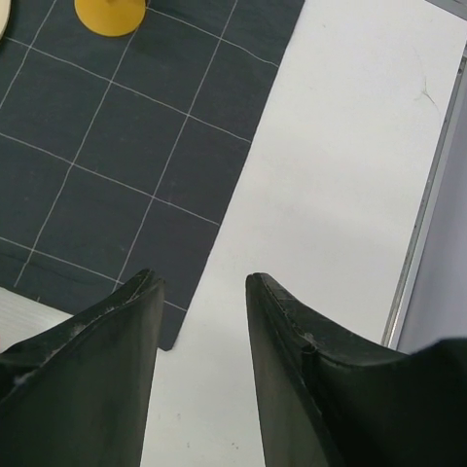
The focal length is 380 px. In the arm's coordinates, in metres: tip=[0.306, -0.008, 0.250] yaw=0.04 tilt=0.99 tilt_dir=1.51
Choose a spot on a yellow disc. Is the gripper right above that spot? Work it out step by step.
Yellow disc: at (112, 18)
Spot straight below the gripper: (171, 276)
Error right in the picture ≈ -0.068 m
Error up in the picture ≈ 0.272 m
Picture right, in the arm's axes = (cos(yaw), sin(yaw)) = (cos(0.04), sin(0.04)) = (0.999, 0.040)
Picture up, in the arm's axes = (-sin(yaw), cos(yaw)) = (-0.040, 0.999)
Move = error right × picture right + error up × picture up = -0.068 × (0.999, 0.040) + 0.272 × (-0.040, 0.999) = (-0.079, 0.269) m
New position = tip + move = (0.306, -0.008) + (-0.079, 0.269) = (0.227, 0.261) m
Length of the move = √((-0.079)² + 0.269²) = 0.280 m
Lined up (within 0.02 m)? 0.280 ≥ 0.02, so no
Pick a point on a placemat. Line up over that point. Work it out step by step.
Placemat: at (78, 165)
Spot straight below the gripper: (171, 276)
Error right in the picture ≈ -0.096 m
Error up in the picture ≈ 0.110 m
Picture right, in the arm's axes = (cos(yaw), sin(yaw)) = (cos(0.04), sin(0.04)) = (0.999, 0.040)
Picture up, in the arm's axes = (-sin(yaw), cos(yaw)) = (-0.040, 0.999)
Move = error right × picture right + error up × picture up = -0.096 × (0.999, 0.040) + 0.110 × (-0.040, 0.999) = (-0.100, 0.106) m
New position = tip + move = (0.306, -0.008) + (-0.100, 0.106) = (0.206, 0.098) m
Length of the move = √((-0.100)² + 0.106²) = 0.146 m
Lined up to begin with (within 0.02 m)? 0.146 ≥ 0.02, so no
